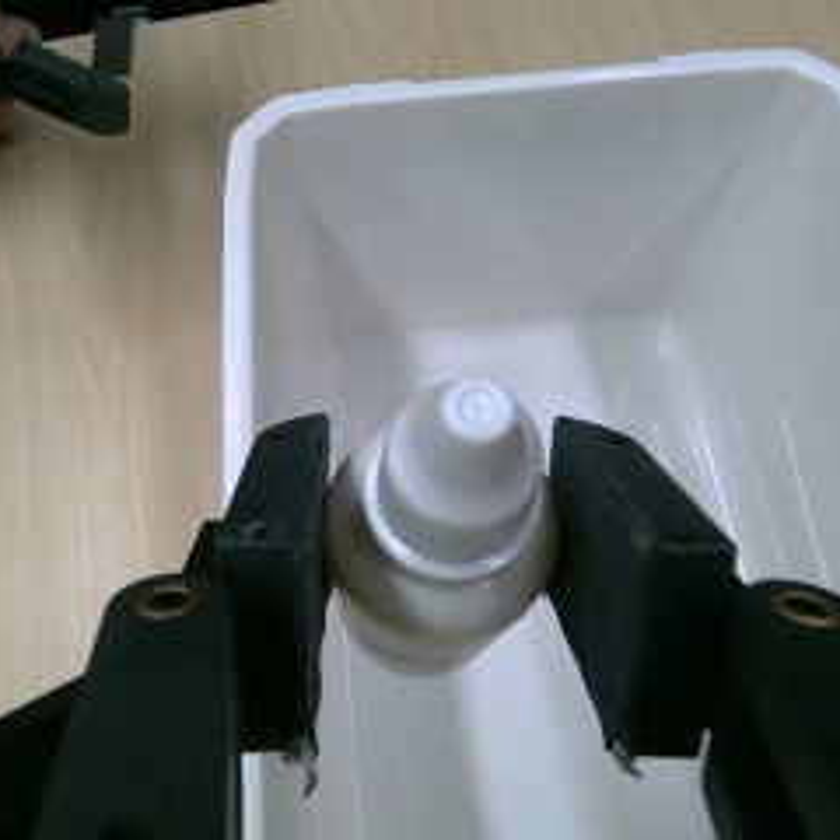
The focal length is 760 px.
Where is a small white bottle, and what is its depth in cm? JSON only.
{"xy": [439, 519], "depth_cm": 8.2}
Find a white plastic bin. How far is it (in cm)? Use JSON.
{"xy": [635, 236], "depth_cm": 27.2}
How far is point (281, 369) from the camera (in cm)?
22.3
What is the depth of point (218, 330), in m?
0.338
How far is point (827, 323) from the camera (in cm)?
22.9
